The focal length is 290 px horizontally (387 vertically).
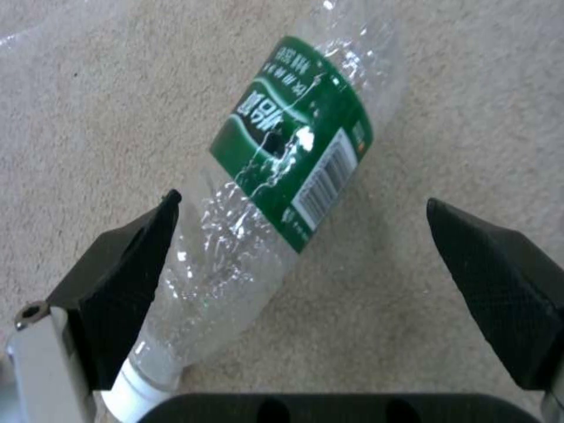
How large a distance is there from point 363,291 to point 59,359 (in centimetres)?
12.7

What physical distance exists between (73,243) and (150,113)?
88mm

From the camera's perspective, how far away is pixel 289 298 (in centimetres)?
15.7

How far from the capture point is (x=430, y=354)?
13.6cm

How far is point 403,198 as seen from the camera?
159 millimetres

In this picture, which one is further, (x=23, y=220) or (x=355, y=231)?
(x=23, y=220)

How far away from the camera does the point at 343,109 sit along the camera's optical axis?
0.377 feet

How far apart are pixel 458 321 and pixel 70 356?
15.1 cm

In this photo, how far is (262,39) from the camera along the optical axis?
21.7 cm

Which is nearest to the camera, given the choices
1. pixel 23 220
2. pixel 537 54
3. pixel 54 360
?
pixel 54 360

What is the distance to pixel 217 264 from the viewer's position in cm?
12.1

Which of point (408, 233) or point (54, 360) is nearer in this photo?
point (54, 360)

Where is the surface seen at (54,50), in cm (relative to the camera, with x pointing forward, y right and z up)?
(26.8, -21.4, 11.6)

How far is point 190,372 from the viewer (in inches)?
6.14

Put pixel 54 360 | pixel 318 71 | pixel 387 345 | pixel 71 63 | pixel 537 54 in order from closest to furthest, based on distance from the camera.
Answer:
pixel 54 360 → pixel 318 71 → pixel 387 345 → pixel 537 54 → pixel 71 63

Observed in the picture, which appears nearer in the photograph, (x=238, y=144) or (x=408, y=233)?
(x=238, y=144)

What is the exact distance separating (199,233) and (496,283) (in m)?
0.11

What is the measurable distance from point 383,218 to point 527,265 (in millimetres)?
82

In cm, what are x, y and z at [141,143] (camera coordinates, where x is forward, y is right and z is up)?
(21.3, -10.5, 4.0)

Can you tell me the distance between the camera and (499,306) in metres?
0.08

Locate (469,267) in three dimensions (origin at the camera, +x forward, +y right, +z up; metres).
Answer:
(0.095, 0.061, -0.013)

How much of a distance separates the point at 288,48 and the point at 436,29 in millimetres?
115

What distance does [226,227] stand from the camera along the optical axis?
120mm
